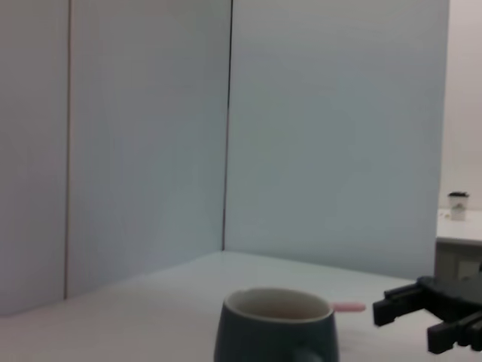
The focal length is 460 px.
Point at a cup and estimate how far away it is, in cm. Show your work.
Position in the image: (268, 324)
Edges: (219, 325), (334, 325)
Apparent size = 334 - 219 = 115 px
Actual size ≈ 7.9 cm
Depth = focal length · actual size / apparent size = 460 · 7.9 / 115 = 31.6 cm
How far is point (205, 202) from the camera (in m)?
0.893
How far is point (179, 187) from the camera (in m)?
0.814
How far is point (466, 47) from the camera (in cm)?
232.8
